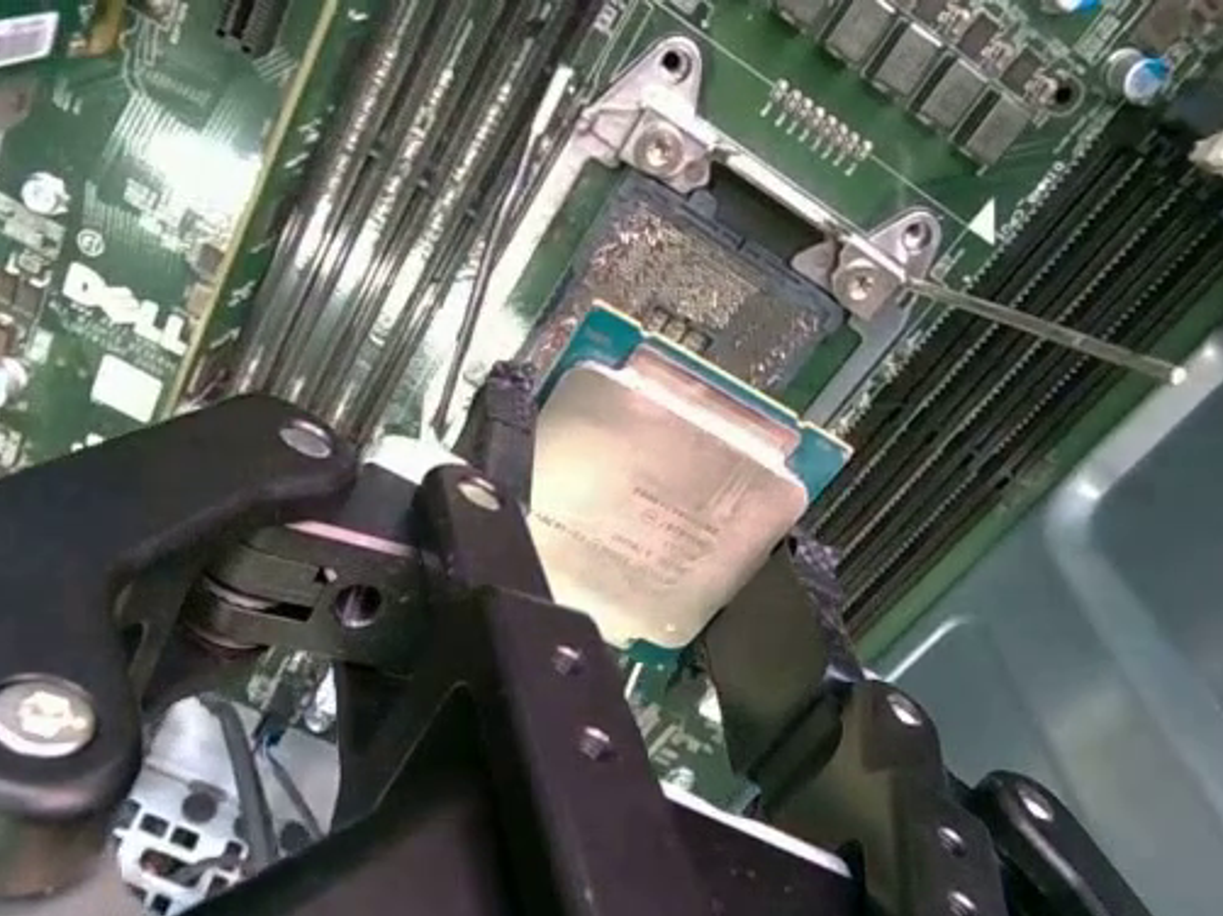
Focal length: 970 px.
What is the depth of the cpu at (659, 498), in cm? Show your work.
Actual span ≈ 4.2 cm
Edge pixels: (536, 422), (761, 562)
Apparent span = √((761 − 536)² + (562 − 422)²) = 265 px
Distance = focal length × actual span / apparent span = 970 × 4.2 / 265 = 15.4 cm
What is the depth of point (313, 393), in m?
0.206
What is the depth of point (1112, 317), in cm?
18.9
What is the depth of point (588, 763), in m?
0.076
